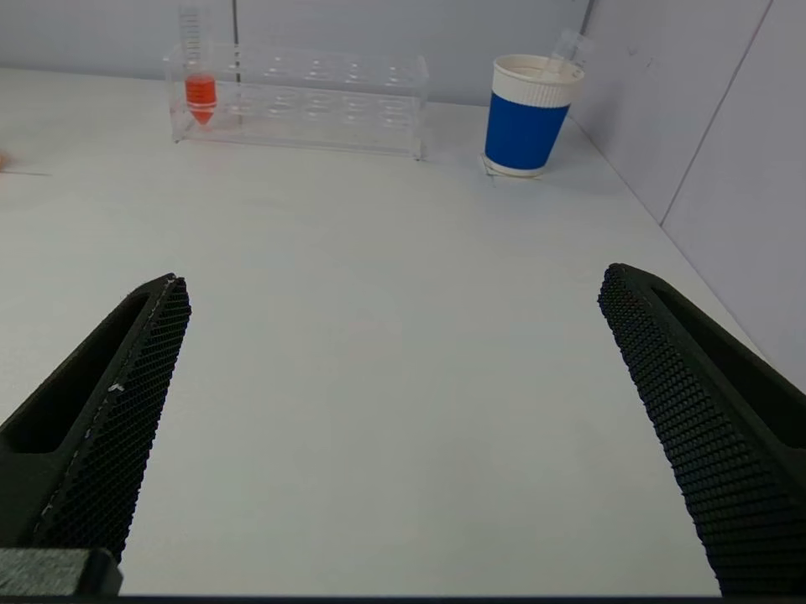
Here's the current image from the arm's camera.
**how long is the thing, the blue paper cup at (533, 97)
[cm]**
about 11.0 cm

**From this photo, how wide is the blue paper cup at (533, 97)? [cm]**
about 6.3 cm

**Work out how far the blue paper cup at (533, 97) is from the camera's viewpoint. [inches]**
about 17.9 in

